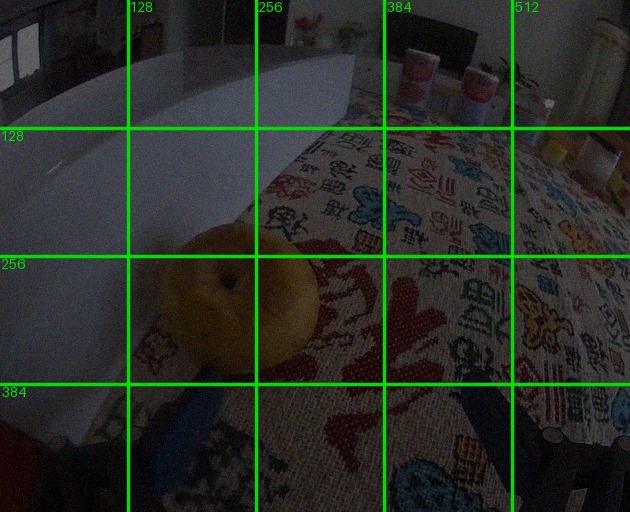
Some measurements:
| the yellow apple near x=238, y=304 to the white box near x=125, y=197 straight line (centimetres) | 6.6 |
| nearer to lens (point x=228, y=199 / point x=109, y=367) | point x=109, y=367 |
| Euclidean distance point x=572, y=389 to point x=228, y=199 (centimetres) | 26.0 |
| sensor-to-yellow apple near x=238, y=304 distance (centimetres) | 11.1 |
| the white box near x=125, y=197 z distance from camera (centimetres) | 10.6 |
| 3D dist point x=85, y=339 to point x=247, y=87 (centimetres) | 16.0 |
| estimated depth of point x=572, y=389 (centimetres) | 12.3 |
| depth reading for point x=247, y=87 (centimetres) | 16.1 |
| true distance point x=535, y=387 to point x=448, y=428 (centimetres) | 6.7 |
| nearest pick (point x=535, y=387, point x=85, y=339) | point x=85, y=339 |
